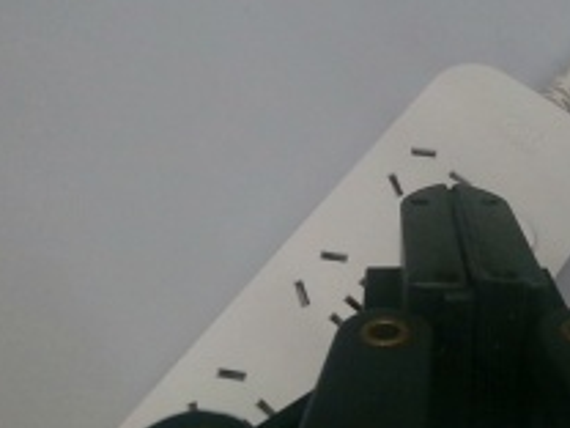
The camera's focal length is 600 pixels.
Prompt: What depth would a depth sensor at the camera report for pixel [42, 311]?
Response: 213 mm

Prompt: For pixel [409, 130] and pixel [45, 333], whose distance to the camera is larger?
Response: pixel [45, 333]

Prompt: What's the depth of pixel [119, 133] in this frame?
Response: 233 mm

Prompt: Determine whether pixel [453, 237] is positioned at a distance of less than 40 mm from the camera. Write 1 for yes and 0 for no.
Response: 0

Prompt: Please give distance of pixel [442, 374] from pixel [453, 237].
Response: 21 mm

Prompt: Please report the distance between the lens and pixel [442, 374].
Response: 74 mm

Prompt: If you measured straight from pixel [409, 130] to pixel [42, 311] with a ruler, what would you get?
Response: 134 mm

